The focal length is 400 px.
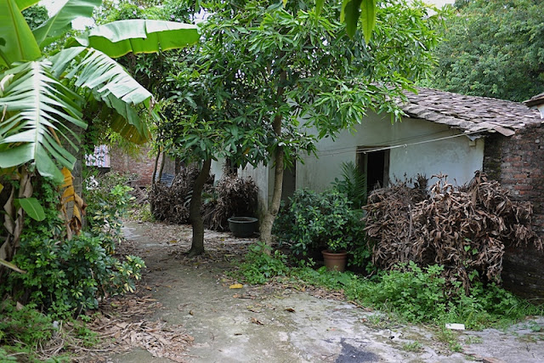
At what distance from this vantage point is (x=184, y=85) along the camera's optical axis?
6.22 m

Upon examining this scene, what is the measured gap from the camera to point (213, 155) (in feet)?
20.1

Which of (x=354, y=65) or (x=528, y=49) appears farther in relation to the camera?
(x=528, y=49)

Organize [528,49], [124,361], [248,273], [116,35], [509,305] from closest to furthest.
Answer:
1. [124,361]
2. [116,35]
3. [509,305]
4. [248,273]
5. [528,49]

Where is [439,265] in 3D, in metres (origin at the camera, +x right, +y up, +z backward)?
(2.30, -1.15, -5.54)

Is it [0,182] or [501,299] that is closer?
[0,182]

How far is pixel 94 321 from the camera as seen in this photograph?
4.39 metres

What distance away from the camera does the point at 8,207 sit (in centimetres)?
381

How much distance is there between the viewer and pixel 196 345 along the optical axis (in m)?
4.17

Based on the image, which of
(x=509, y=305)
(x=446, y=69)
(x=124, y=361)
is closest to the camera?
(x=124, y=361)

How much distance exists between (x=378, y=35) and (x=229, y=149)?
2.63 meters

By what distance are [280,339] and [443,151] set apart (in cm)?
430

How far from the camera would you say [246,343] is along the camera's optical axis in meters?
4.28

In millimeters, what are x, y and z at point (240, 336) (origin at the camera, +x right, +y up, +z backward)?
(-341, -1698, -4445)

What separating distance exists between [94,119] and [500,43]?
508 inches

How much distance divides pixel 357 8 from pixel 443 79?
49.1 feet

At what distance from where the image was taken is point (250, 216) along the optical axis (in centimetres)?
1121

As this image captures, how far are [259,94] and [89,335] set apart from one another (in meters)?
4.10

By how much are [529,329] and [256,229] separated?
6767 mm

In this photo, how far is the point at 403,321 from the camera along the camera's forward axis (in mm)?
4977

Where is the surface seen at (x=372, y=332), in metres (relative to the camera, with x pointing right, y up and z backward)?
(1.16, -1.74, -4.66)

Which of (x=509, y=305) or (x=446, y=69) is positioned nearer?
(x=509, y=305)

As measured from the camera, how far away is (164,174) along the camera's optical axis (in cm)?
1590
